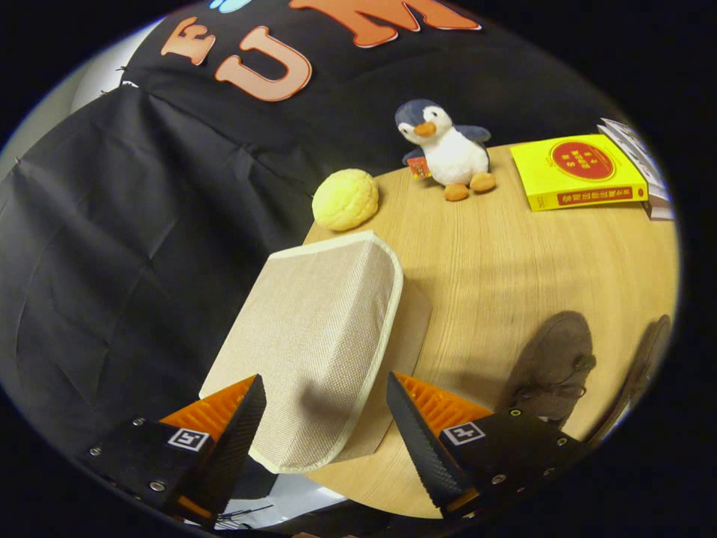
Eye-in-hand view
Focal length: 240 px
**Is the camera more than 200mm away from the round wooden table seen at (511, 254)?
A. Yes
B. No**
A. Yes

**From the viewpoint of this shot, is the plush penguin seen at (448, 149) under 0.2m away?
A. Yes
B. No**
B. No

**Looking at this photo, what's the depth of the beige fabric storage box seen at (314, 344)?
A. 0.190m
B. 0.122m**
A. 0.190m

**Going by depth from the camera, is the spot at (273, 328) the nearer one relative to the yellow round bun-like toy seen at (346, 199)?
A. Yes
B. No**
A. Yes

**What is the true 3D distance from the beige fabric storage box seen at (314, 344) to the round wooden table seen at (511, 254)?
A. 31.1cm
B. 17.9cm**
A. 31.1cm

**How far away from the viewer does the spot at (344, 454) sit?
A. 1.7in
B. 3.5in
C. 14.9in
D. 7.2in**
D. 7.2in

